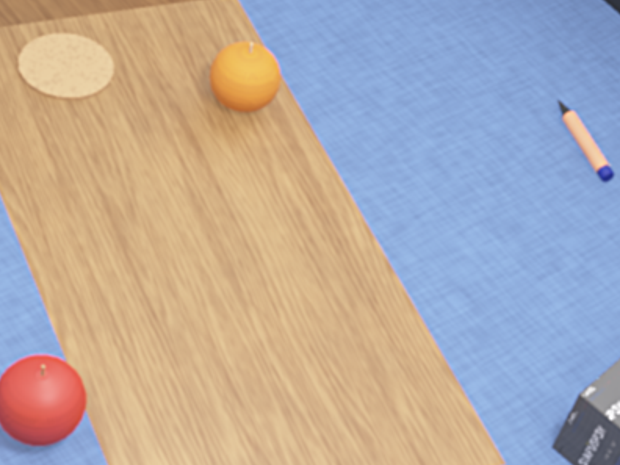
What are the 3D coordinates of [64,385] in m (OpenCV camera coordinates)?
(-0.175, 0.110, 1.114)

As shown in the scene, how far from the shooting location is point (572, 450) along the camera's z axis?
3.970ft

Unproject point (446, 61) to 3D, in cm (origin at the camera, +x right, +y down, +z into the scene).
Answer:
(13.4, -16.7, 152.1)

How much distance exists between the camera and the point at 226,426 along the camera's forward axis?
3.889 ft

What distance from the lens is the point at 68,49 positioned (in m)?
1.429

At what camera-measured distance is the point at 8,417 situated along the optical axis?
1108 mm

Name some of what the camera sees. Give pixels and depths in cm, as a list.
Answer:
- coaster (66, 66): 141.4 cm
- marker (586, 143): 145.9 cm

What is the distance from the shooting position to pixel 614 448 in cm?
117.4

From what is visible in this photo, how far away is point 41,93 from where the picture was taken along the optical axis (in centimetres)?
138.8

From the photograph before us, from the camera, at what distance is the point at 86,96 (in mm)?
1394

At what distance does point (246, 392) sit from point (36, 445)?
17.4cm

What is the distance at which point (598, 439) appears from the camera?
3.877 ft
